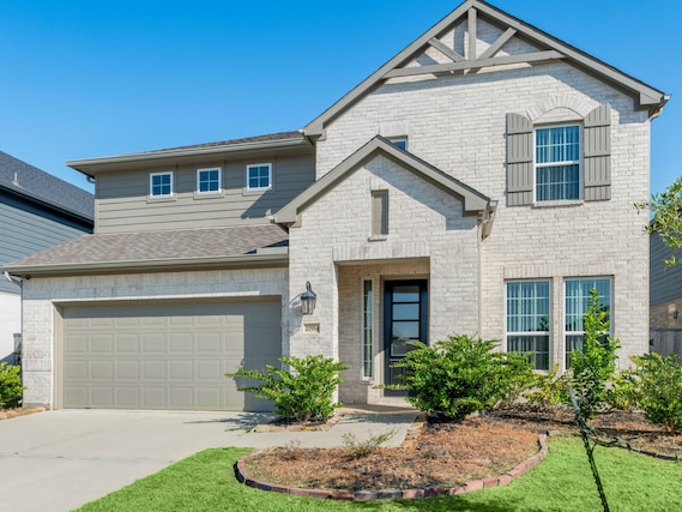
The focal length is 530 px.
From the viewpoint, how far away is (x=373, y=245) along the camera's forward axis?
10.1 metres

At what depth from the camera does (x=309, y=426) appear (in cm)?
924

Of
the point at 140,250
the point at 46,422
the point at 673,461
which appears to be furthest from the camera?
the point at 140,250

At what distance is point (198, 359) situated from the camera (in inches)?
453

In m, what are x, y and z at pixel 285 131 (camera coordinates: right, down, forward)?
(-1.59, -3.61, 15.50)

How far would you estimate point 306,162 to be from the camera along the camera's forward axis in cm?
1343

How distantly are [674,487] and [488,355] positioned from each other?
333 centimetres

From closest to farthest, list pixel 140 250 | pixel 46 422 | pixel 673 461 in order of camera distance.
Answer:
pixel 673 461
pixel 46 422
pixel 140 250

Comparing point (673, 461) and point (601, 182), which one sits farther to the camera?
point (601, 182)

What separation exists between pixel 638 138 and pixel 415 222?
4917mm

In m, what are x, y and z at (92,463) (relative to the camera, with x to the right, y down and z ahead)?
(-3.42, 2.86, 7.43)

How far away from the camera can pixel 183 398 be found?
11.5 metres

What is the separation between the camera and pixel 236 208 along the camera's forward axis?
45.3ft

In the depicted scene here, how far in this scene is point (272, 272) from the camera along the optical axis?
36.3 feet

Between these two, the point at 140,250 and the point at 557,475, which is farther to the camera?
the point at 140,250

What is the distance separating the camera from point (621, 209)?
10584mm

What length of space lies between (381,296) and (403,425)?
3357mm

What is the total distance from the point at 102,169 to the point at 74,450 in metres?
8.81

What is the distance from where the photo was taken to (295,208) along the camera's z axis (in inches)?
410

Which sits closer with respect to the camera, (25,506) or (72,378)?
(25,506)

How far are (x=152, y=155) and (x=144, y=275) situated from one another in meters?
3.72

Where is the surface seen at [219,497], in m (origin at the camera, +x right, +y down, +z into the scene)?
(-1.30, 2.59, 5.78)

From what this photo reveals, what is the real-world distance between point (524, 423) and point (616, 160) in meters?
5.62
